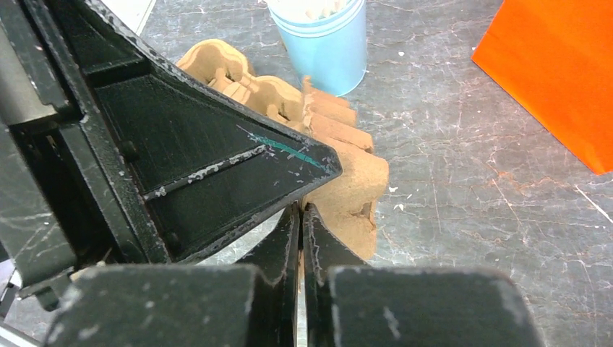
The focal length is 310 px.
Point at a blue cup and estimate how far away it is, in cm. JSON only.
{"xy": [324, 43], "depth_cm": 34.5}
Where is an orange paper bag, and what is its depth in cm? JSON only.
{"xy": [543, 52], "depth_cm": 32.9}
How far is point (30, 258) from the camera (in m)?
0.066
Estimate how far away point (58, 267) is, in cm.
6.8
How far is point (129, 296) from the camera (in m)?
0.031
